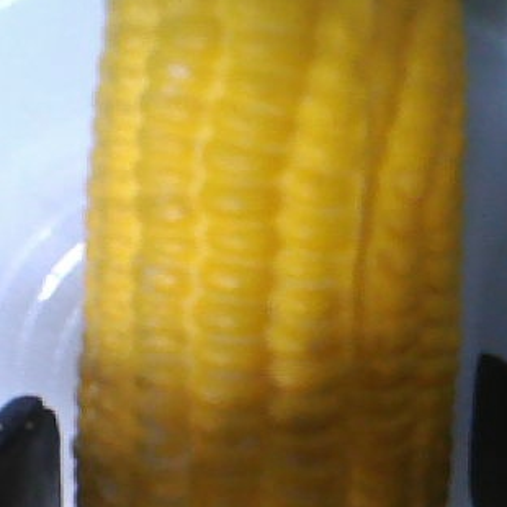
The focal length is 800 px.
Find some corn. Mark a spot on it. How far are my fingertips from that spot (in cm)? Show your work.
Where the fingertips would meet: pixel (275, 450), depth ~ 11.7 cm
Corn: pixel (272, 223), depth ~ 8.2 cm
Ahead = object depth - fingertip depth = 8.2 - 11.7 = -3.5 cm
Right of the fingertips ~ -0.1 cm
Down from the fingertips ~ -3.3 cm
Straight-line distance = sqrt(ahead**2 + right**2 + down**2) = sqrt((-3.5)**2 + (-0.1)**2 + (-3.3)**2) = 4.8 cm
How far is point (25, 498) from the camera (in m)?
0.101
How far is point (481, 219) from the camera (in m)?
0.125
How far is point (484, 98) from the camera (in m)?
0.122
